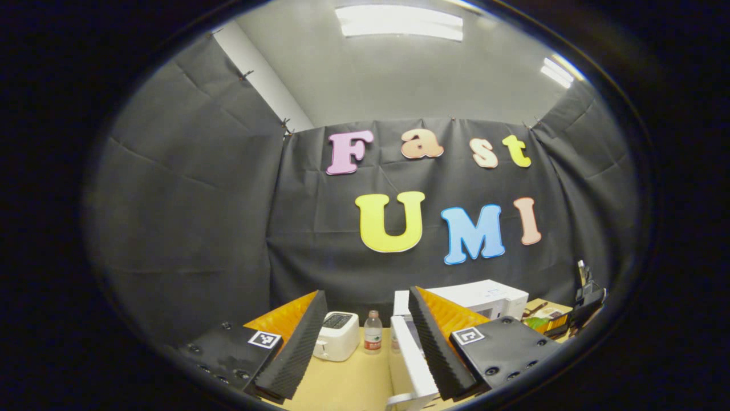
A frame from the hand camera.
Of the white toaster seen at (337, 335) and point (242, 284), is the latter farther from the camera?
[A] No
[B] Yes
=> [B]
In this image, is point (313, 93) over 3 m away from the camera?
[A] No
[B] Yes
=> [A]
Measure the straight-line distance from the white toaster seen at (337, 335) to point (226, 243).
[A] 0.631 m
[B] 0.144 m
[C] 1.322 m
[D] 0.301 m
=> [A]
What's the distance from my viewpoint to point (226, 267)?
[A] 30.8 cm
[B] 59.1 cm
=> [B]
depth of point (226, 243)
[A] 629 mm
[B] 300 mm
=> [A]
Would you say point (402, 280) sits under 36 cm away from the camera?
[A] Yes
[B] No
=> [B]
